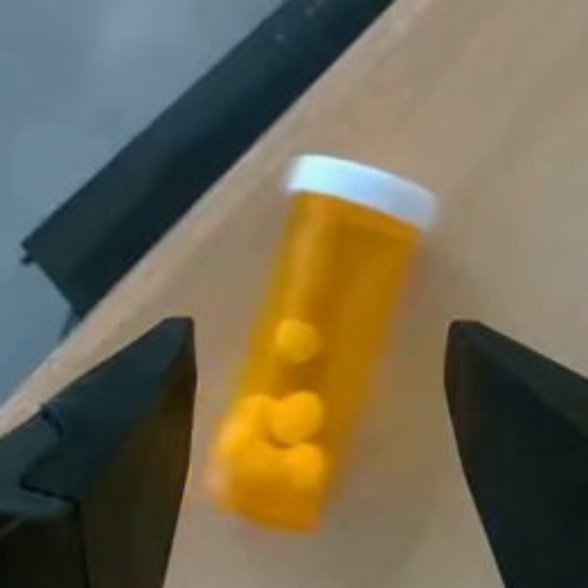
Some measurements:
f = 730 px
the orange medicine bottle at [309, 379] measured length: 68mm
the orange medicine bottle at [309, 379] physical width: 24mm
